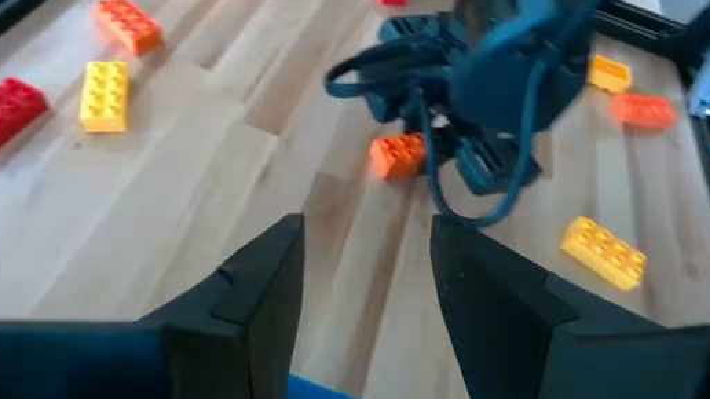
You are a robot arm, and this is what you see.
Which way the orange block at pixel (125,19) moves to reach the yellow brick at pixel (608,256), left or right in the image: right.
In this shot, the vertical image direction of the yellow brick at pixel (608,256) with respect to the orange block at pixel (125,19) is down.
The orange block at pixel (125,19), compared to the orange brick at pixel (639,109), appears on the left side in the image.
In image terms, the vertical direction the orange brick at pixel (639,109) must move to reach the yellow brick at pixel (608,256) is down.
